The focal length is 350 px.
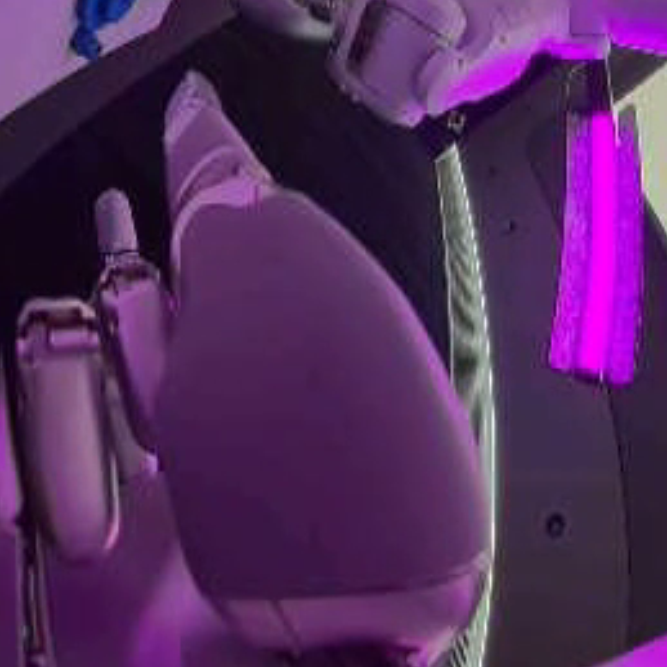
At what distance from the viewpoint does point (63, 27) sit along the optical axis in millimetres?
146

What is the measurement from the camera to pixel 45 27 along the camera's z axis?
0.128m

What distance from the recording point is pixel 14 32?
105 millimetres

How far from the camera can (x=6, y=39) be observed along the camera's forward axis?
103 millimetres

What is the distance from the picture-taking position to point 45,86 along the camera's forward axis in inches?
6.73

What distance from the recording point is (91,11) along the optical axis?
0.150 metres
